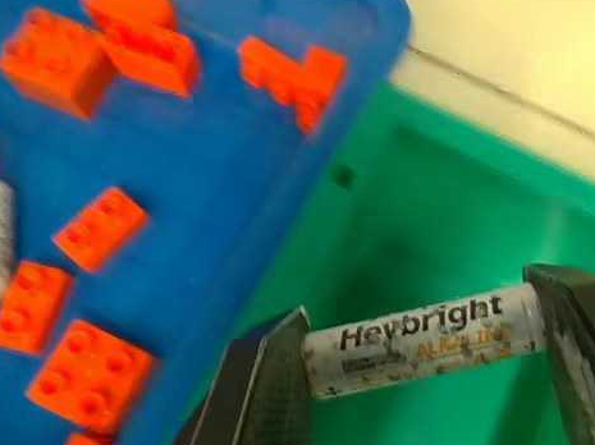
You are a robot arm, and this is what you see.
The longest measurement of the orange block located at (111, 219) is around 3.0 cm.
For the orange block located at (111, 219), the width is 1.8 cm.
